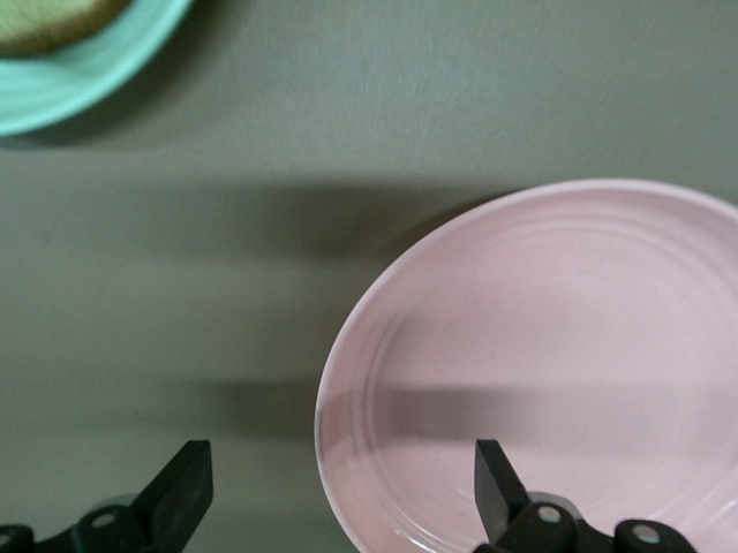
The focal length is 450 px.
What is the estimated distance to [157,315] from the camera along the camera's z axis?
18.5cm

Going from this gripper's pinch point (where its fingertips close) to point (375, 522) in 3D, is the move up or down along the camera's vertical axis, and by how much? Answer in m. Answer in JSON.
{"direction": "down", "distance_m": 0.040}

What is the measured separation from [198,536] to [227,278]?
13.4 cm

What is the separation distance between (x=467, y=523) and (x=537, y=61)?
19.2 cm

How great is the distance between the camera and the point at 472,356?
0.606 ft

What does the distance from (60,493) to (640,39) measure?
31.0cm

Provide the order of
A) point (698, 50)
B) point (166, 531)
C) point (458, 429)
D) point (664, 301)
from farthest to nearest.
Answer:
point (458, 429) → point (664, 301) → point (698, 50) → point (166, 531)

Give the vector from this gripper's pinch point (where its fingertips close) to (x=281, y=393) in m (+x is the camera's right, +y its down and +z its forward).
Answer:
(-0.029, -0.013, 0.030)

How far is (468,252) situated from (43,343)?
183 mm

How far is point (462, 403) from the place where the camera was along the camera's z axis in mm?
191

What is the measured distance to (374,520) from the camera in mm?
188

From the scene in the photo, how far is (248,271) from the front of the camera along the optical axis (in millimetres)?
179

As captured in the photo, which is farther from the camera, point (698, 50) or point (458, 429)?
point (458, 429)

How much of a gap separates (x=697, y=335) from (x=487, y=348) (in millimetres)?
83

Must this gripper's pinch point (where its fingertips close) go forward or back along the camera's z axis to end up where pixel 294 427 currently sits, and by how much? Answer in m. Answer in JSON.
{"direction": "forward", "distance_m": 0.035}

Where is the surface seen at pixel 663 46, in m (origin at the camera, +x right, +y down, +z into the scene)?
(0.101, -0.081, 0.153)

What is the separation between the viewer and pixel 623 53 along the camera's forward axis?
0.506ft

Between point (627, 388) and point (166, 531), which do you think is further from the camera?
point (627, 388)

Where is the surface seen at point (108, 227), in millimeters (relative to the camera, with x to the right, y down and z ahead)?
(-104, -21, 176)

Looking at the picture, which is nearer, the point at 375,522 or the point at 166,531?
the point at 166,531

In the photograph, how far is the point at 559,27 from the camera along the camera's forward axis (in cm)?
15.2

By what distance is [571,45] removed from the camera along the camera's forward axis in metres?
0.154

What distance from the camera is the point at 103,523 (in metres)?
0.102

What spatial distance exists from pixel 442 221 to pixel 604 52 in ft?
0.264

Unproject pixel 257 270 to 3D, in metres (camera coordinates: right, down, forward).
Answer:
(-0.046, -0.005, 0.179)

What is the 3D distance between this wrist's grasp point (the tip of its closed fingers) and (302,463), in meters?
0.050

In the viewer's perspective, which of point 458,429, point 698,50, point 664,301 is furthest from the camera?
point 458,429
